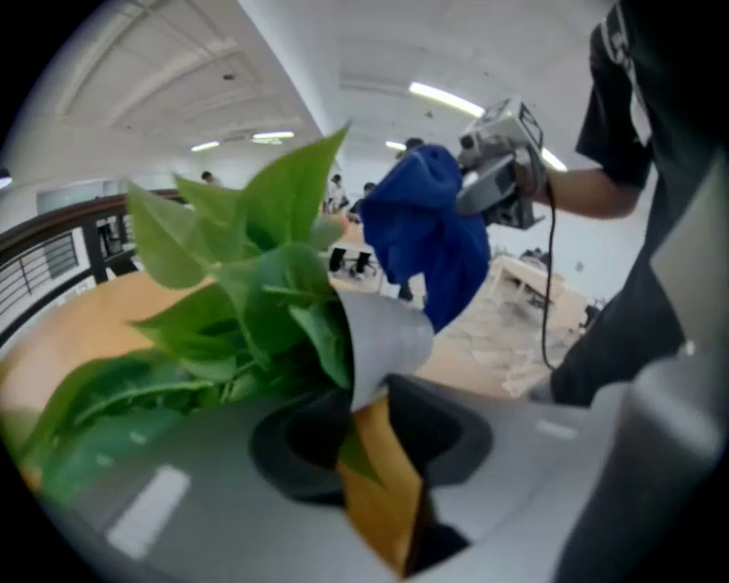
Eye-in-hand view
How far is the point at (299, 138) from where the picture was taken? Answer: 4.16 m
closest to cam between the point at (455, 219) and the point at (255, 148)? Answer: The point at (455, 219)
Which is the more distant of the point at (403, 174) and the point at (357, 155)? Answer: The point at (357, 155)
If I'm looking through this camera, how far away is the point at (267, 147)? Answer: 3.99 m
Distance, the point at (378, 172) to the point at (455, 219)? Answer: 6.42 m
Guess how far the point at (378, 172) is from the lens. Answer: 5.11 m
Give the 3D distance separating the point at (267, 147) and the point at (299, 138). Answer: 1.06 m
